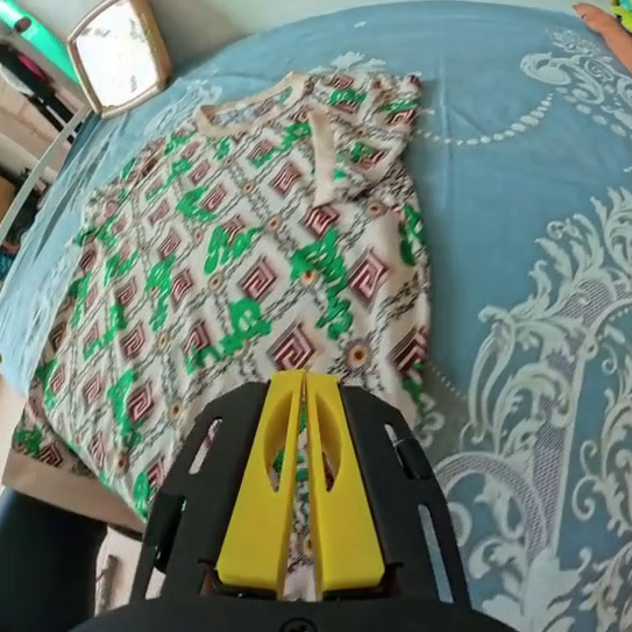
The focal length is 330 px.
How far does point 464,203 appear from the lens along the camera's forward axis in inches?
10.31

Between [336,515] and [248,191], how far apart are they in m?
0.373

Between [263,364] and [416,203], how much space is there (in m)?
0.188

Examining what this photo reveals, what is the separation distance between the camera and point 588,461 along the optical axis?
0.146 m

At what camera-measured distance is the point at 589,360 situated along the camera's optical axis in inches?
6.83

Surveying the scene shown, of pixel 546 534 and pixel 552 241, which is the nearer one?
pixel 546 534

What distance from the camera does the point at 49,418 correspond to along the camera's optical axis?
1.131ft

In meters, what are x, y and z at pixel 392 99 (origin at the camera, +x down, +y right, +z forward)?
(-0.272, 0.095, 0.362)

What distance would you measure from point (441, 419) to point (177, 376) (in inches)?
9.20

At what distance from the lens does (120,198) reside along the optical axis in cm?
52.0

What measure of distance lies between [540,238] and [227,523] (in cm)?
27.8

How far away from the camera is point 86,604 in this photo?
24.3 cm

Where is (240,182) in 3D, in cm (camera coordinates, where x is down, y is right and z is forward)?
(-16.9, -9.1, 39.0)

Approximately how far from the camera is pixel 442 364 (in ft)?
0.692

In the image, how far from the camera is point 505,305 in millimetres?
212

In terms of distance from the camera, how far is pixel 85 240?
493 mm

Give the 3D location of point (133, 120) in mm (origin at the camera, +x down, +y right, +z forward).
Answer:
(-551, -472, 728)

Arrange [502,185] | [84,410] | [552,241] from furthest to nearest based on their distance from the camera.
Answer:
[84,410], [502,185], [552,241]

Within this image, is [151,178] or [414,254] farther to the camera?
[151,178]

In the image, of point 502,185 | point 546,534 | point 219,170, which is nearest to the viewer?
point 546,534

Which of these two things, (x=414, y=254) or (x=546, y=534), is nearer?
(x=546, y=534)

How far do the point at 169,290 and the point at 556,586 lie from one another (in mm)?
434

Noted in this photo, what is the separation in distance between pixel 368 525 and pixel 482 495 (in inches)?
5.86
